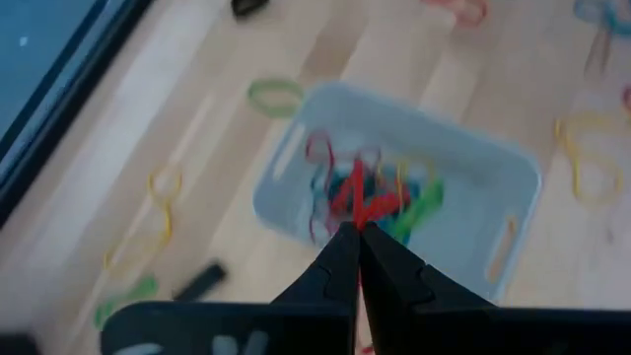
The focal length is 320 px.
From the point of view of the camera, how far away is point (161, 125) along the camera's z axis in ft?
1.238

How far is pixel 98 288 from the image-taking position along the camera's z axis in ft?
1.098

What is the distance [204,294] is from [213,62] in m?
0.270

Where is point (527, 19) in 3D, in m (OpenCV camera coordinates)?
(0.235, -0.182, 0.354)

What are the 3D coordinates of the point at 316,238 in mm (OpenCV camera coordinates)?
(-1, 56, 315)

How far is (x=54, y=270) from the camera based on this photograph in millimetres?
346

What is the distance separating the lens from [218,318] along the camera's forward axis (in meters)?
0.035

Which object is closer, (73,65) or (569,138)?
(569,138)

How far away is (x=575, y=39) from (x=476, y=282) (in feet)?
0.960

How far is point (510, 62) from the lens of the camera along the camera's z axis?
0.343m

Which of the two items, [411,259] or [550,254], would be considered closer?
[411,259]

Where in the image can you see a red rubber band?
(380,205)

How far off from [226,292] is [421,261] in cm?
28.3

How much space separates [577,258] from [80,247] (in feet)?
1.642

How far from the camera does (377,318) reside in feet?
0.263

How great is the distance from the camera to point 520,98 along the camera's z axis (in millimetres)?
331

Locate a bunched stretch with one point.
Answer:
(357, 219)

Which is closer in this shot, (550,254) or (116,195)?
(550,254)

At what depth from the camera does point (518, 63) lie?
0.342 metres
